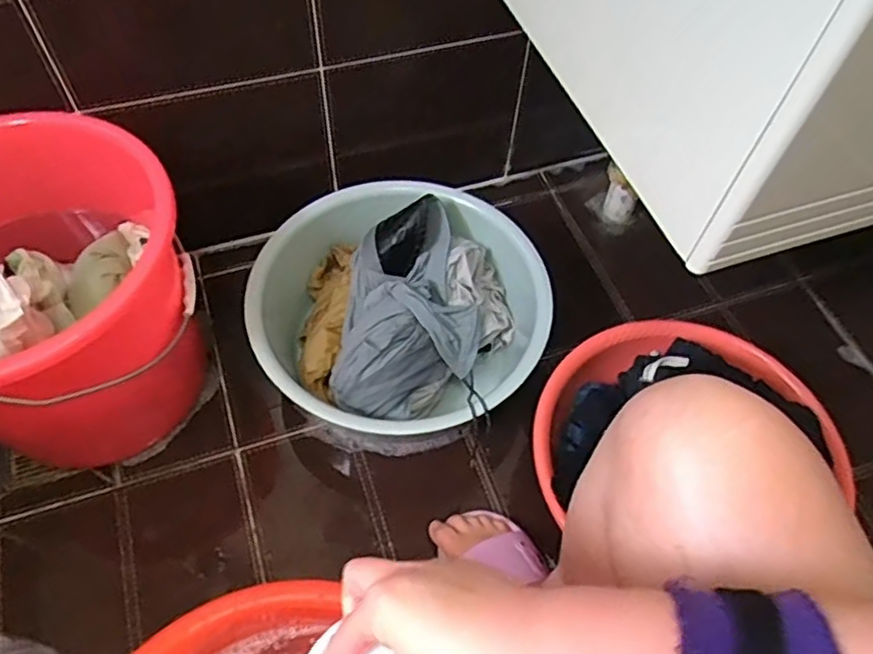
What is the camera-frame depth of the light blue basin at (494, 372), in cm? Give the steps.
Opposite edges: (244, 308), (553, 308)
Physical size parallel to the image plane ≈ 41.5 cm
Apparent size = 553 - 244 = 309 px
Focal length ≈ 660 px
Distance = focal length × physical size / apparent size = 660 × 41.5 / 309 = 88.6 cm
